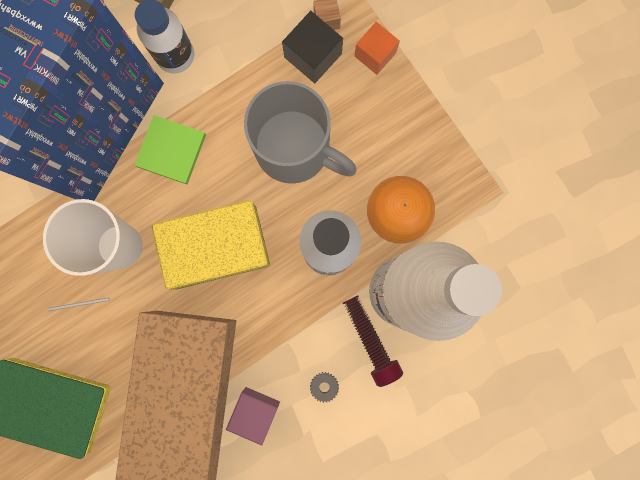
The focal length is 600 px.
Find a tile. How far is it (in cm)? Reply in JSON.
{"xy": [170, 149], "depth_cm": 65.3}
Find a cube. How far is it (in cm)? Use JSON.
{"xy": [253, 415], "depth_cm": 59.9}
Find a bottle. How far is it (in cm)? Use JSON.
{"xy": [434, 291], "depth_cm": 39.5}
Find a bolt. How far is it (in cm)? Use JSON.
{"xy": [373, 345], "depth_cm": 62.0}
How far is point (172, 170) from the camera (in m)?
0.651
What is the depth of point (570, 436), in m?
0.635
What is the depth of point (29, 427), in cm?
61.1
